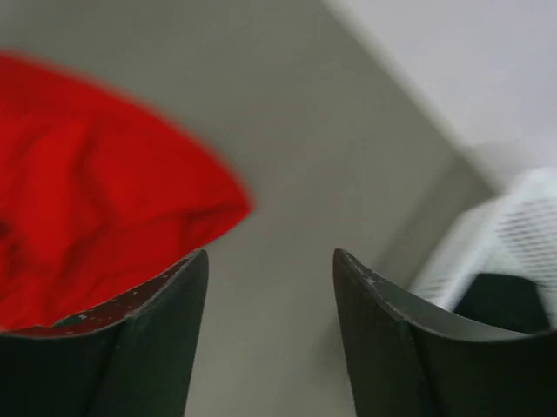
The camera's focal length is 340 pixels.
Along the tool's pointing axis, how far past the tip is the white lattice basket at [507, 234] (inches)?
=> 7.2 in
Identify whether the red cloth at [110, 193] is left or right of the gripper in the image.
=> left
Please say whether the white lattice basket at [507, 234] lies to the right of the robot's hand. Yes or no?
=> yes
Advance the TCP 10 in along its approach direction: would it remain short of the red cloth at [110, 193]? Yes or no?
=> no
